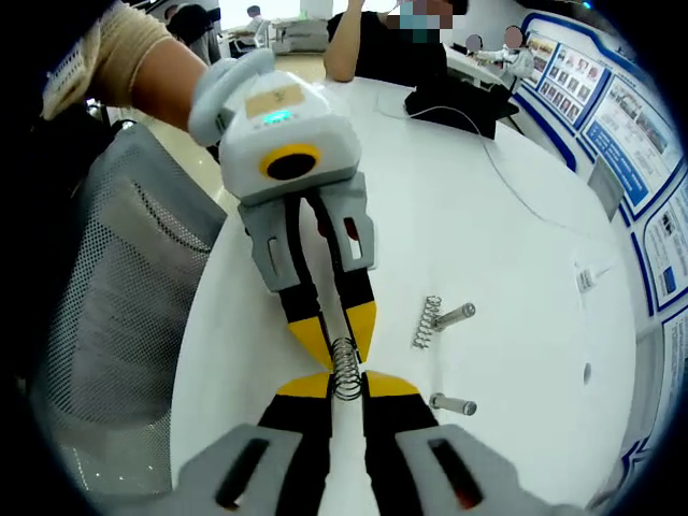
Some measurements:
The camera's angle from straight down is 27 deg.
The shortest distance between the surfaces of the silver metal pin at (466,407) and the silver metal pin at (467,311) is 6 centimeters.
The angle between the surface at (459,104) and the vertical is 4 deg.
